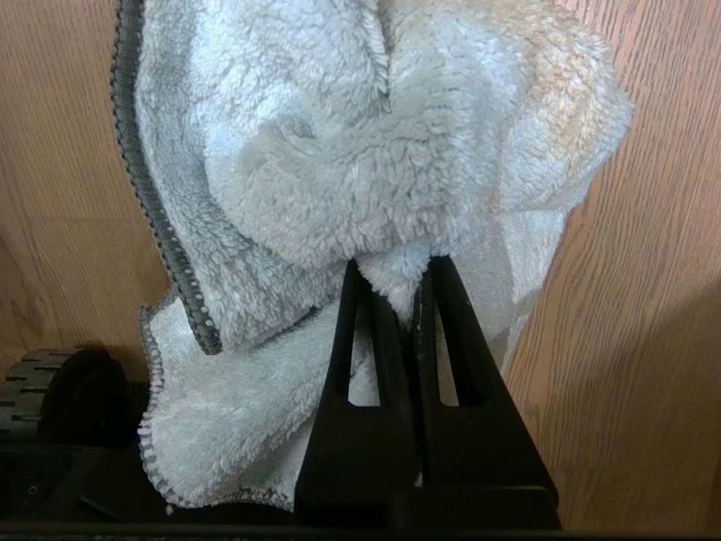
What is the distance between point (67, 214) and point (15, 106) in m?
0.103

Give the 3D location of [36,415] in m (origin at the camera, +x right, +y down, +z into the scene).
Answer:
(-0.284, 0.127, 0.416)

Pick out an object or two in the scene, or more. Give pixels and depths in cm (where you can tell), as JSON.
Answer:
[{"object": "cloth", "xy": [342, 151]}, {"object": "floor", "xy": [666, 225], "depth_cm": 44.2}]

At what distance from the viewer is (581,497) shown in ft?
1.900

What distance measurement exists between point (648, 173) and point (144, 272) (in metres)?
0.485

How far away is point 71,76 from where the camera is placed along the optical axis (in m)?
0.406

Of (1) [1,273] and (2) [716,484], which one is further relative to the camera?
(2) [716,484]

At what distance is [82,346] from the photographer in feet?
1.727

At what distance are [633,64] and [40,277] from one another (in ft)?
1.935

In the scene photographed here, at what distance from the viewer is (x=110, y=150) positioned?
435 mm

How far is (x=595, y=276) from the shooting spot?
1.516 ft

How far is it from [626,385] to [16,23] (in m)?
0.670

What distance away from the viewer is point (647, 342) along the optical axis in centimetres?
49.4

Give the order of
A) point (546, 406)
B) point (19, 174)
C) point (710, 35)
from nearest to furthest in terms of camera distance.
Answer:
point (710, 35)
point (19, 174)
point (546, 406)

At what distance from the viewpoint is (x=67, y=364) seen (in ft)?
1.496

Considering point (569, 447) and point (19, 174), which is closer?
point (19, 174)

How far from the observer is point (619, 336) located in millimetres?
491

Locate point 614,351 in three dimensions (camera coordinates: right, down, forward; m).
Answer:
(0.265, 0.084, 0.497)
